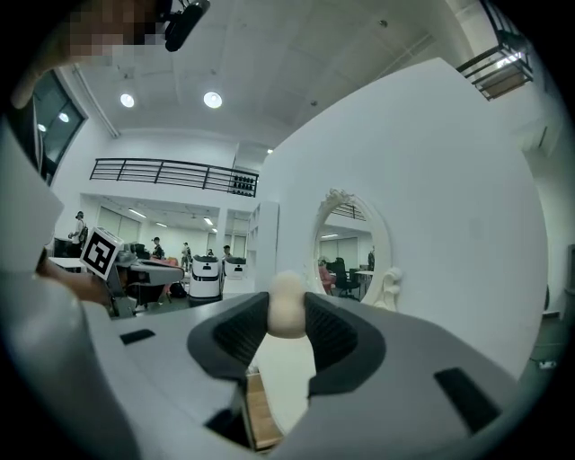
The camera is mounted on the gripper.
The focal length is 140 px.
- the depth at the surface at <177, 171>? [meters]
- 3.151 meters or so.
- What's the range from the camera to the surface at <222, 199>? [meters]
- Roughly 3.472 meters.
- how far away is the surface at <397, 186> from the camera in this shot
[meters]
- 0.446 meters, roughly.
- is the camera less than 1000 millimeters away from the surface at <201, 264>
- nope
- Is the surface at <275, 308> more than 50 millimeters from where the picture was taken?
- yep
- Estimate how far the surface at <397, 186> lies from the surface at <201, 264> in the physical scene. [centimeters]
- Approximately 302.8 centimeters.
